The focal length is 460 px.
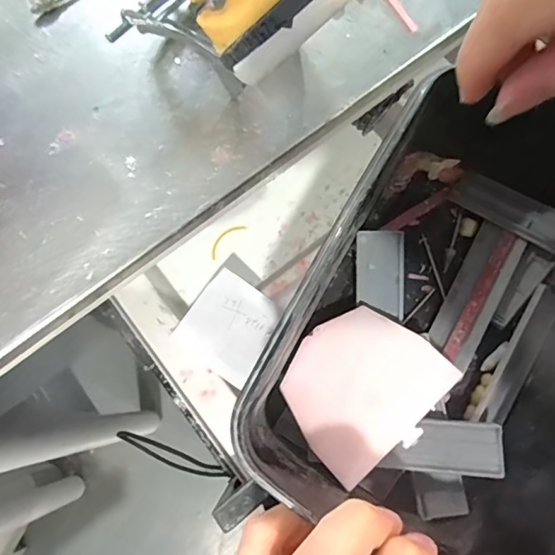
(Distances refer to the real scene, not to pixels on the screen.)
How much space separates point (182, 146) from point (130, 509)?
39.63 inches

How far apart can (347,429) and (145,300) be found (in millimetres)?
218

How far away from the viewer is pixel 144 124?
24.7 cm

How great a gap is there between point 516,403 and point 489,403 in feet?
0.049

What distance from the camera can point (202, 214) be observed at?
244 mm

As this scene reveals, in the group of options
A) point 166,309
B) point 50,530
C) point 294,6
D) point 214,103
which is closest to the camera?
point 294,6

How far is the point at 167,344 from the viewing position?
1.162 ft

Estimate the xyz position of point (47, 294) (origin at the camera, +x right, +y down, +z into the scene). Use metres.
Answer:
(-0.113, 0.008, 0.226)

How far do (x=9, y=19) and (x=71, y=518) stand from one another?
3.323 feet

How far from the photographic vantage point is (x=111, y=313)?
0.373m

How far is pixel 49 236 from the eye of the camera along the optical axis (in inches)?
9.15

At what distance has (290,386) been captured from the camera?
21.0 cm

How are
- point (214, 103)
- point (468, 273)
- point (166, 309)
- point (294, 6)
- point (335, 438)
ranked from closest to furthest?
point (294, 6) < point (335, 438) < point (468, 273) < point (214, 103) < point (166, 309)

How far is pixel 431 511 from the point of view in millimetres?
213

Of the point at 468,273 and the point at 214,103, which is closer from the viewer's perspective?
the point at 468,273

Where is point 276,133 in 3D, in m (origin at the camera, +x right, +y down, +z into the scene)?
(-0.001, -0.078, 0.250)

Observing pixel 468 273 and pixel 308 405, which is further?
pixel 468 273

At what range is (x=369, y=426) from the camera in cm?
19.9

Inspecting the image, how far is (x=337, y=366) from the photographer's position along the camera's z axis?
0.681 ft

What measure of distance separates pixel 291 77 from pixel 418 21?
0.085 m

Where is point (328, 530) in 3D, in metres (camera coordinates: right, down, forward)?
(0.016, 0.080, 0.146)

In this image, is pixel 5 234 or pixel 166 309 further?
pixel 166 309

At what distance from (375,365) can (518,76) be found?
123 mm
